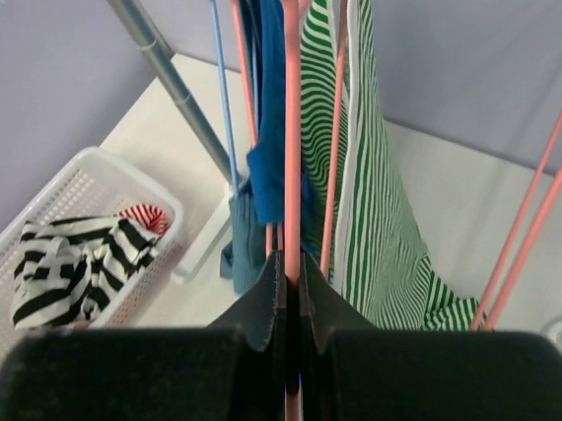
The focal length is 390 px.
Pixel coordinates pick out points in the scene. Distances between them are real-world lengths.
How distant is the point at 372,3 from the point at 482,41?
143 millimetres

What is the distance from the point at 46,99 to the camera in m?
0.739

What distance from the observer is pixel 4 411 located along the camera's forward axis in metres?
0.031

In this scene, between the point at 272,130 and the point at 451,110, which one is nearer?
the point at 272,130

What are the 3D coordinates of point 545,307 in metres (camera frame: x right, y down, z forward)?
(0.354, 0.129, 0.496)

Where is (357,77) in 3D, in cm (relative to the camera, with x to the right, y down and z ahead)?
(3.6, -6.3, 18.0)

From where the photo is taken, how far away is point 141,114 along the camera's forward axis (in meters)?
0.831

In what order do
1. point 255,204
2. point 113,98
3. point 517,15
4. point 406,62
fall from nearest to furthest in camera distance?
point 255,204 → point 517,15 → point 406,62 → point 113,98

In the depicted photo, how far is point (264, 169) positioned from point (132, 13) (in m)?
0.216

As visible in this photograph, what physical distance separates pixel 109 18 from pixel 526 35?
73.6 cm

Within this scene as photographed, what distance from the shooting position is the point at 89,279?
0.578 meters

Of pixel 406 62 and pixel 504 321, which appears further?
pixel 406 62

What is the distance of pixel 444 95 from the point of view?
1.815 feet

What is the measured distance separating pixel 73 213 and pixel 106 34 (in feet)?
1.212

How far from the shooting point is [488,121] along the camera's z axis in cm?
55.1

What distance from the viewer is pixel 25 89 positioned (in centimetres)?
70.1

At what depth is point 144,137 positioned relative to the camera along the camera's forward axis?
31.52 inches

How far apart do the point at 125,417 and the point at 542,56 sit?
52.9 cm

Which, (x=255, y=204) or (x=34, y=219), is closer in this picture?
(x=255, y=204)

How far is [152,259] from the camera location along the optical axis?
1.781ft

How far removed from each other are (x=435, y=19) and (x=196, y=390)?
523 millimetres

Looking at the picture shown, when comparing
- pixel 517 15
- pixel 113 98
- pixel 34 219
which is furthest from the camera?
pixel 113 98

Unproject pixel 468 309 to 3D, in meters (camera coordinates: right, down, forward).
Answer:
(0.250, 0.131, 0.500)
